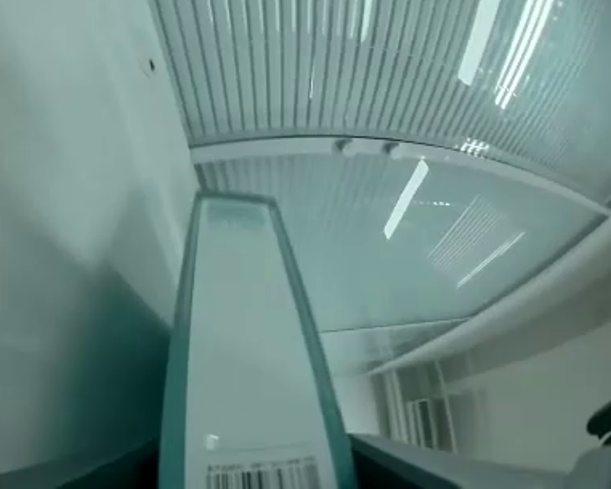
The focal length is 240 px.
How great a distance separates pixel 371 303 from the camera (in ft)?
3.583

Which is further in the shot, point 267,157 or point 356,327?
point 356,327

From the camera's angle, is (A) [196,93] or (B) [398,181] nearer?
(A) [196,93]

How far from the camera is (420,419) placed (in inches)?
114.98

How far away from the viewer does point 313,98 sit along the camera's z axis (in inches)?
15.49

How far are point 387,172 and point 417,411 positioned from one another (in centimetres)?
381.4

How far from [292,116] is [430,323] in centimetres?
152.8

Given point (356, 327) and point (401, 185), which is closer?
point (401, 185)

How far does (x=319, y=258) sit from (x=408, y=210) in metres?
0.276

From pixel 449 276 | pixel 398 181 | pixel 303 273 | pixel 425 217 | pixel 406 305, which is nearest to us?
pixel 398 181

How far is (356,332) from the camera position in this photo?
1.374 m

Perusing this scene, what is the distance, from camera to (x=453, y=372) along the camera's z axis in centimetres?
261.6

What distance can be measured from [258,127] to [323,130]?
0.367 feet

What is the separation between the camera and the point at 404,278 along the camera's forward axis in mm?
943

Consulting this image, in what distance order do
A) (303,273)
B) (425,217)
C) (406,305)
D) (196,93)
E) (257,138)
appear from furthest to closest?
(406,305), (303,273), (425,217), (257,138), (196,93)

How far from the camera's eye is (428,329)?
1.605 metres

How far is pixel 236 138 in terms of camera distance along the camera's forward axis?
41.3cm

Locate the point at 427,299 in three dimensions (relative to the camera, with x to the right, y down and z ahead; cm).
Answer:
(59.8, 23.7, 115.1)

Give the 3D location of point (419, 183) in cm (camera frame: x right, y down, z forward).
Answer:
(26.5, -14.7, 58.2)

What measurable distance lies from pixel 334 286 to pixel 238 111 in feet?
2.205

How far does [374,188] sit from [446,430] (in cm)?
370.4

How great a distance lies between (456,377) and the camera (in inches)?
100.88

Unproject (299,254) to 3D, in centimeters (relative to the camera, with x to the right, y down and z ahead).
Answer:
(-1.8, 2.7, 71.2)
